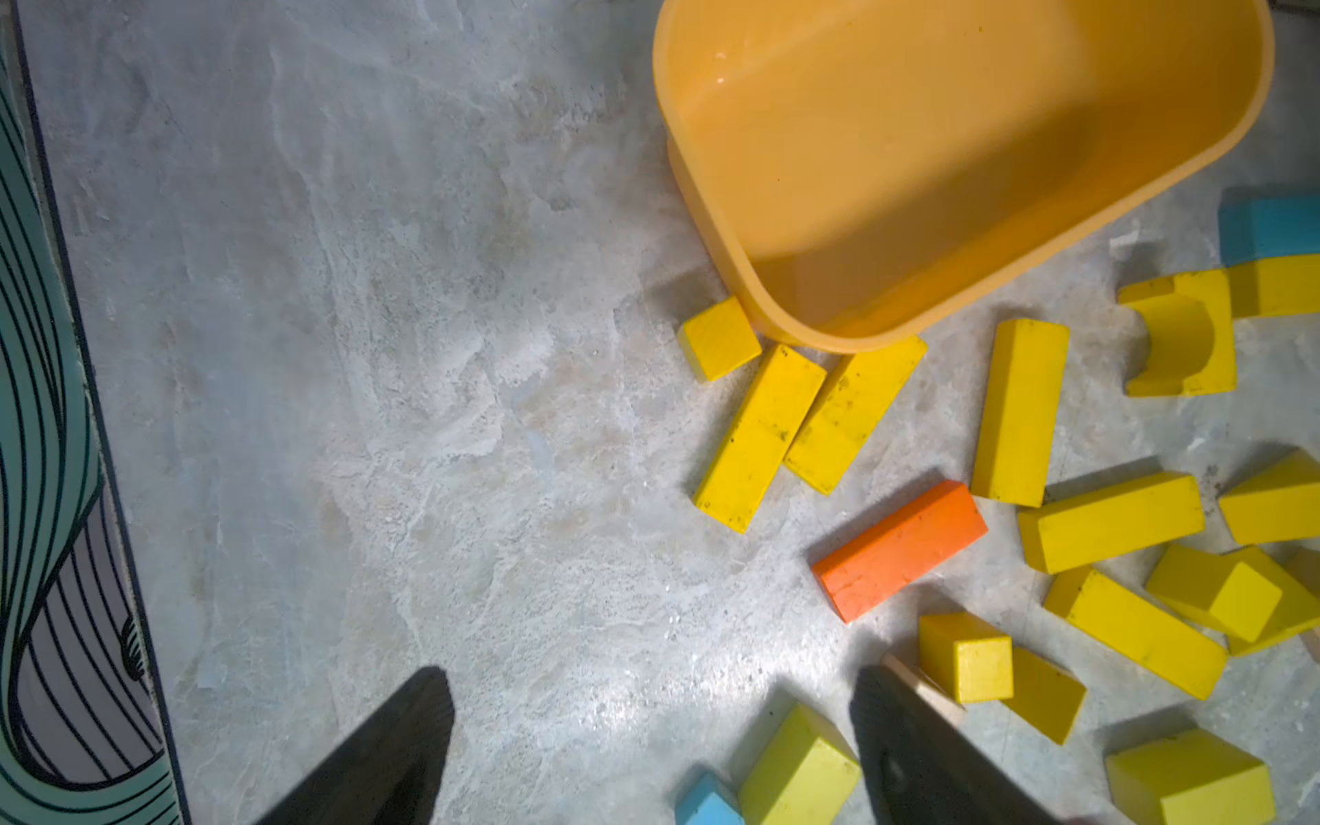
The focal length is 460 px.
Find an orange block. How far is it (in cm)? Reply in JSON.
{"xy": [937, 525], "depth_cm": 24.0}
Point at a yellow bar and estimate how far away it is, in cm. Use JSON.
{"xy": [1028, 359], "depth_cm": 24.0}
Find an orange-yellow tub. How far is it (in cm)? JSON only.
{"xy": [900, 144], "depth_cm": 24.6}
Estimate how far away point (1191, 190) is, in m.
0.256
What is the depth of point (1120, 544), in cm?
24.6
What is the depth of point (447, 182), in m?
0.237
